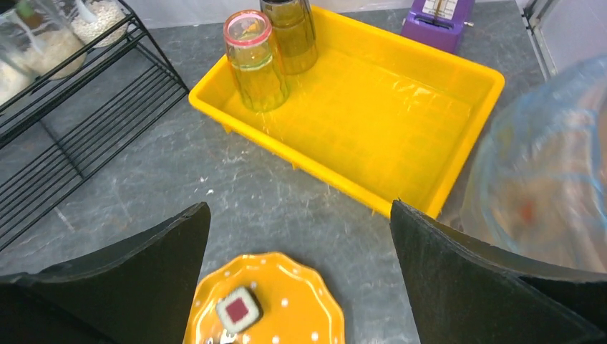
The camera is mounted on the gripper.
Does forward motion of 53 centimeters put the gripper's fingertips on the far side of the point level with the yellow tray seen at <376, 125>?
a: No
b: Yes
b
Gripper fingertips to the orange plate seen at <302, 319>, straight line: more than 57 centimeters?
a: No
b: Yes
a
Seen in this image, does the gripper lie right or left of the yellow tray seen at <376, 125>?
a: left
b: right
a
